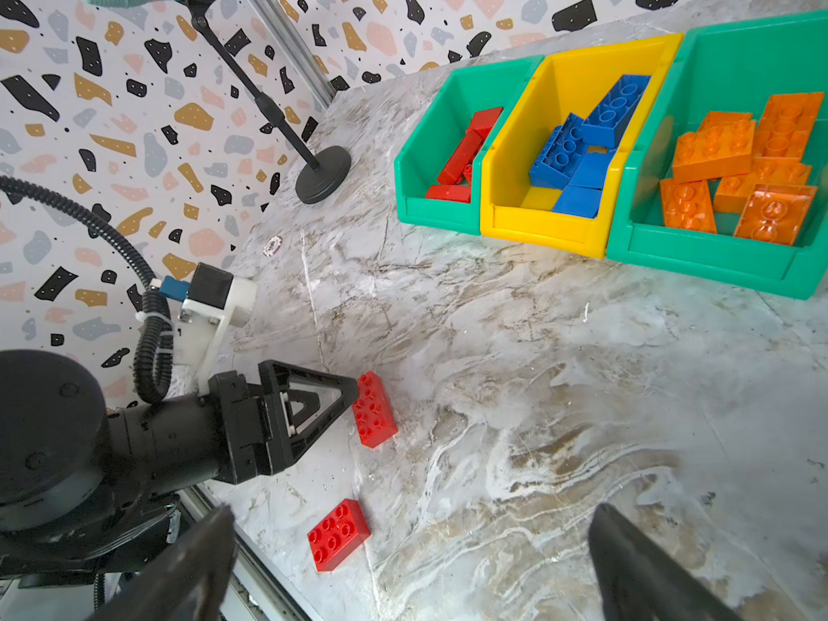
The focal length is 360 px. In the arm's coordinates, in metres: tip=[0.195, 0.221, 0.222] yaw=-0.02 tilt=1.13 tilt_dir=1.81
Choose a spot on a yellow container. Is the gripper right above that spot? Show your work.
Yellow container: at (576, 77)
Spot straight below the gripper: (558, 564)
Gap right in the image ≈ 0.111 m
Gap up in the image ≈ 0.382 m
Image right, in the arm's axes = (cos(yaw), sin(yaw)) = (cos(-0.02), sin(-0.02)) = (1.000, -0.020)
Image up, in the arm's axes = (-sin(yaw), cos(yaw)) = (0.020, 1.000)
Move = gap right × image right + gap up × image up = 0.111 × (1.000, -0.020) + 0.382 × (0.020, 1.000) = (0.119, 0.380) m
Goal = tip + move = (0.195, 0.221) + (0.119, 0.380) = (0.314, 0.601) m
Length of the move = √(0.119² + 0.380²) = 0.398 m
Lined up (within 0.02 m)? 0.398 ≥ 0.02, so no
